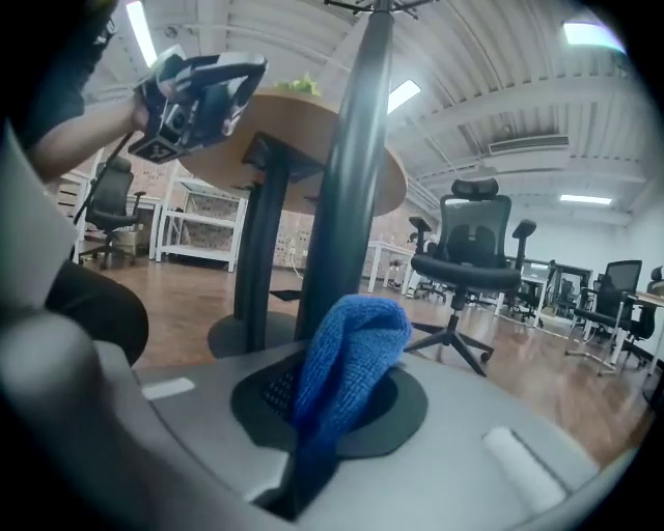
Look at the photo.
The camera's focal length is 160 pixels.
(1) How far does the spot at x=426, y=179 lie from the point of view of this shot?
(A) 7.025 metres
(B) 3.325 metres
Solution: (B) 3.325 metres
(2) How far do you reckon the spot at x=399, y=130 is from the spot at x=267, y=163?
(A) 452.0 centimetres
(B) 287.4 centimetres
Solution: (B) 287.4 centimetres
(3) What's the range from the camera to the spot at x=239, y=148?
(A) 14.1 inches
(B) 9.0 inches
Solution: (A) 14.1 inches
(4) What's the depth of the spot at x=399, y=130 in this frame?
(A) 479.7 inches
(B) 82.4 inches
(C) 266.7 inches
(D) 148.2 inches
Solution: (B) 82.4 inches
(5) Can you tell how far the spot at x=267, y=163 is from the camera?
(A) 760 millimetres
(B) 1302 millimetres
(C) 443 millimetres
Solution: (C) 443 millimetres
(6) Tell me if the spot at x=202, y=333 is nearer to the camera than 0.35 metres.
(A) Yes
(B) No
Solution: (B) No
